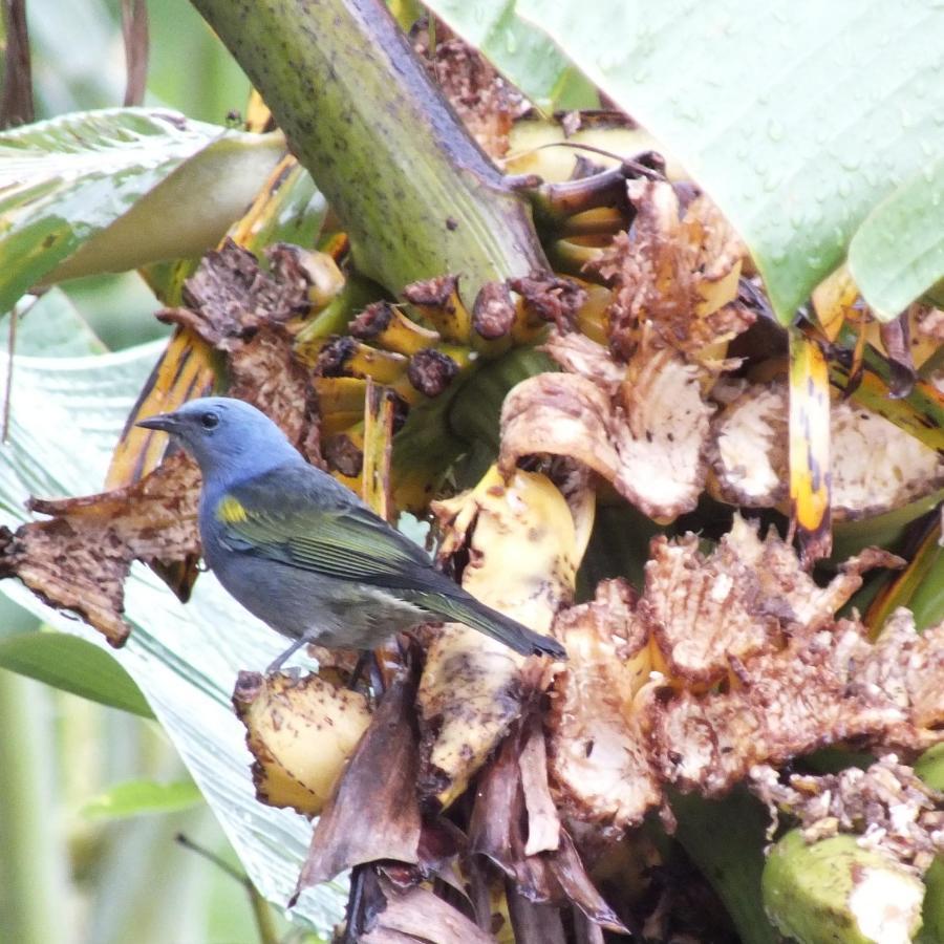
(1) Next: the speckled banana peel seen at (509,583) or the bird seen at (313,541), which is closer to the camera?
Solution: The speckled banana peel
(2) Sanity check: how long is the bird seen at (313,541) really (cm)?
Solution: Roughly 18 centimeters
